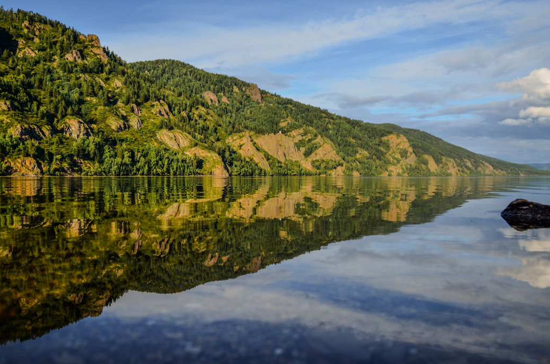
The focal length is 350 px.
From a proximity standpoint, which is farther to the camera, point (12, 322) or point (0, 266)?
point (0, 266)

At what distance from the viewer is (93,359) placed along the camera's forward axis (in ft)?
23.6

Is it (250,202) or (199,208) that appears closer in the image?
(199,208)

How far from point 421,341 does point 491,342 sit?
1.65 metres

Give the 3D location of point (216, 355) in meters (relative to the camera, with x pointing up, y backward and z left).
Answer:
(-3.66, -7.35, 1.24)

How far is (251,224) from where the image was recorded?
82.4 feet

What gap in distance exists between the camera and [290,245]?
733 inches

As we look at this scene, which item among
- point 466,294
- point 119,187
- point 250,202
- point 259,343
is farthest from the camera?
point 119,187

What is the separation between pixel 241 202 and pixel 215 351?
36361 millimetres

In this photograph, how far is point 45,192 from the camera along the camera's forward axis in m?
55.8

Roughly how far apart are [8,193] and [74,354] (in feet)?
190

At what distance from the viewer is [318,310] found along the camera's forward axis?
9814 millimetres

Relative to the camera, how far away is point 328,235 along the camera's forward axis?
70.9 ft

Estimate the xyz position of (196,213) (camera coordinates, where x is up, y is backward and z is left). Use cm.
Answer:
(-280, -3104, 700)

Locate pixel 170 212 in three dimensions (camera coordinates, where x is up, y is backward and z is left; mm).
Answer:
(-2748, -30996, 9207)

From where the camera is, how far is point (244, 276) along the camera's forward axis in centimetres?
1337

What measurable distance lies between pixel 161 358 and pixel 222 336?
57.8 inches

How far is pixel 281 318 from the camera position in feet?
30.4

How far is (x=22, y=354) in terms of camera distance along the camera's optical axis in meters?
7.50

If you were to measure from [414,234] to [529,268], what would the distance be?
307 inches

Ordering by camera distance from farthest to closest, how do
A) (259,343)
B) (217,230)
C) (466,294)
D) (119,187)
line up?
(119,187) → (217,230) → (466,294) → (259,343)

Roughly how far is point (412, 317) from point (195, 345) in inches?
222

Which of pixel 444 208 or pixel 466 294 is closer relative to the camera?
pixel 466 294
